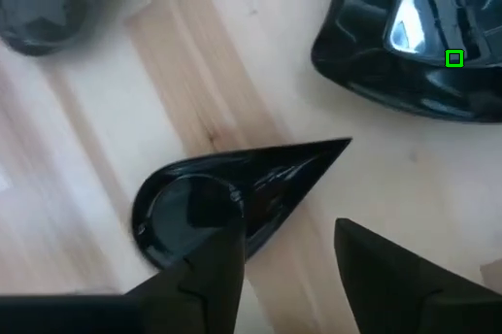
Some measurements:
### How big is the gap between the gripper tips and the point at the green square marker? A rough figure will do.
0.07 meters

